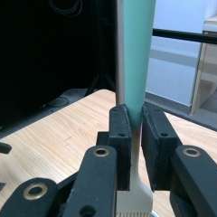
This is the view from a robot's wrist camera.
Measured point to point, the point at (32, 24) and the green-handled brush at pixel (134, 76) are 160 cm apart.
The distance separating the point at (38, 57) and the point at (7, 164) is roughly 127 cm.
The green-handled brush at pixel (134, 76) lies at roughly 9 cm from the camera.
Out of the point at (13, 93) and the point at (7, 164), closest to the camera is the point at (7, 164).
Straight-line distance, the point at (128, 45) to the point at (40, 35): 163 cm.
